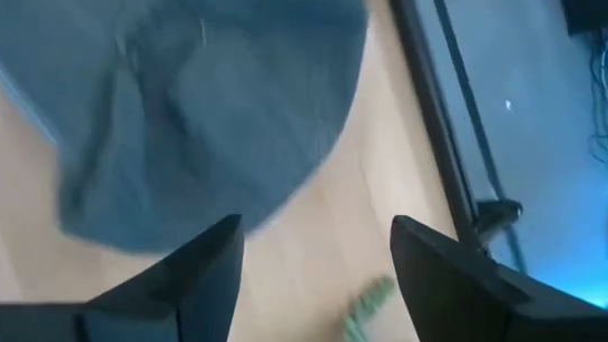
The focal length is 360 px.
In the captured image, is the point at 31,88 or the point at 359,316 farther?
the point at 359,316

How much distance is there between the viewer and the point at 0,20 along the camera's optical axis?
207mm

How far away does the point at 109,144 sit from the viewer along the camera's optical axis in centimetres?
19.4

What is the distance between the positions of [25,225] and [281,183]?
16.5cm

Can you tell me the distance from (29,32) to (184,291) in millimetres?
232

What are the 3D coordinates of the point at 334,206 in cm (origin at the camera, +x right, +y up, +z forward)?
(2.7, -3.2, 33.2)

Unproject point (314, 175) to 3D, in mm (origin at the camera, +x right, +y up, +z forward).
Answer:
(9, -4, 326)

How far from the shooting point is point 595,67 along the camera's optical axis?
2.42 meters

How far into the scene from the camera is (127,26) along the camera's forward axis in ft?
0.73

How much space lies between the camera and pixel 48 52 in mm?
206

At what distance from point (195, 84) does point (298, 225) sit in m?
0.15

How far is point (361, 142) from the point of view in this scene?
0.35 m

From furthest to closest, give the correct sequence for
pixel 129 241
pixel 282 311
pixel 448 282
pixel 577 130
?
pixel 577 130 → pixel 282 311 → pixel 129 241 → pixel 448 282

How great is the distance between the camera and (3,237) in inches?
8.43

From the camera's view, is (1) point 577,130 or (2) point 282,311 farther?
(1) point 577,130

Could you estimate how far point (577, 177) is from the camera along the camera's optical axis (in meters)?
2.19

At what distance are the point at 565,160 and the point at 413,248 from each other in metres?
2.53

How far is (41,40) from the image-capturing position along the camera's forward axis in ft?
0.69

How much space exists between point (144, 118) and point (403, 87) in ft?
0.90

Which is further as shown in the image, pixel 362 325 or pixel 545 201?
pixel 545 201

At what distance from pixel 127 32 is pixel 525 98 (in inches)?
88.97

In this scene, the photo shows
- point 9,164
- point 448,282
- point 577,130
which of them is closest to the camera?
point 448,282

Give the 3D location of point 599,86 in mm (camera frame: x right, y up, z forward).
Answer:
(1914, 548, 2424)
